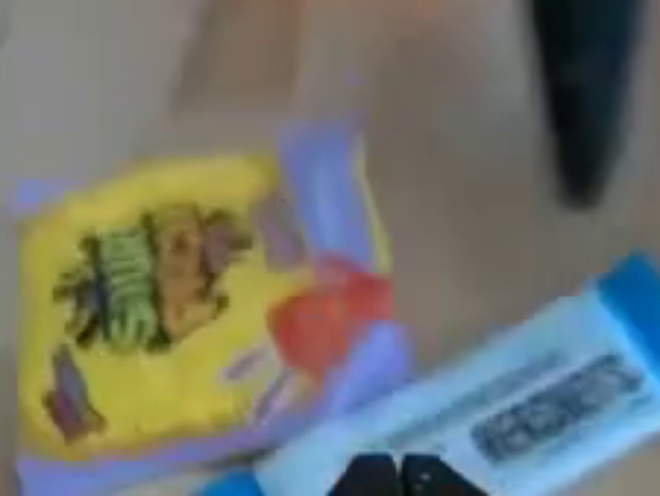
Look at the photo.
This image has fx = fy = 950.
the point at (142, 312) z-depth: 7 inches
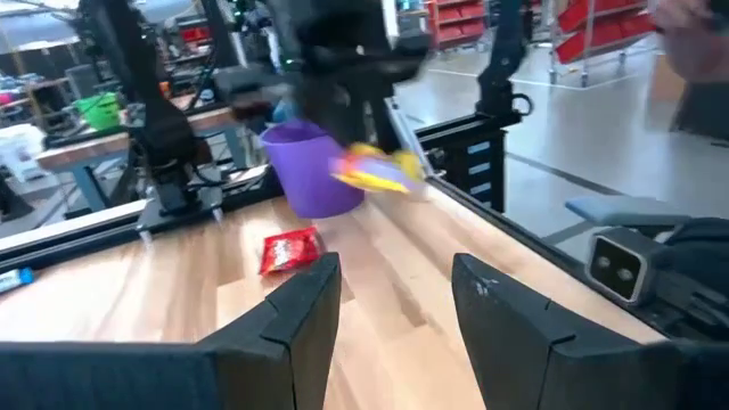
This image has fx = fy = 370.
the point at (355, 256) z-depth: 17 inches
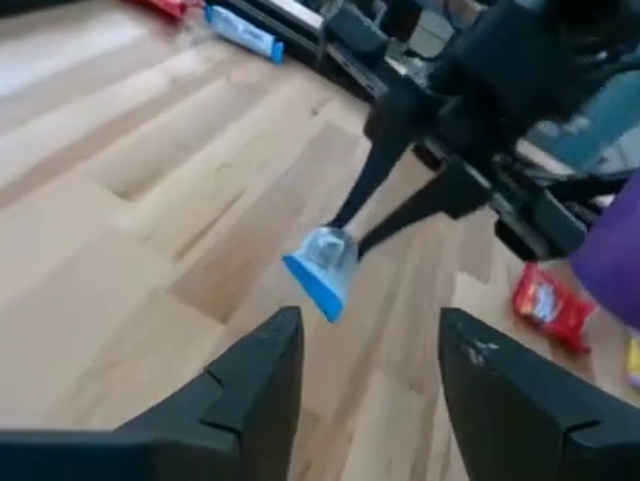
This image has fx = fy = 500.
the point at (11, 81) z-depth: 14 inches
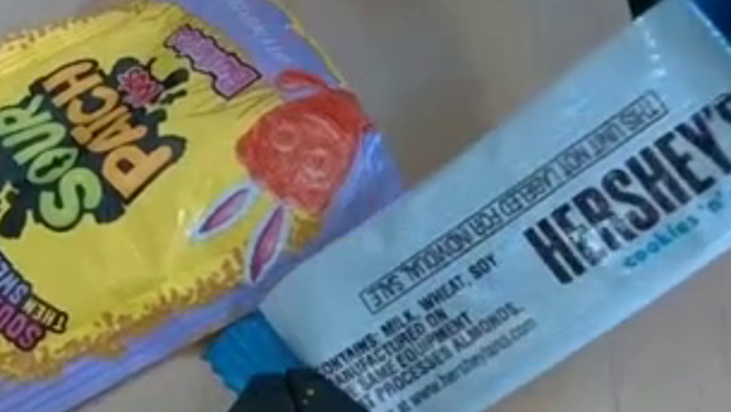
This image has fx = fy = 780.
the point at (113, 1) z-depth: 6 inches
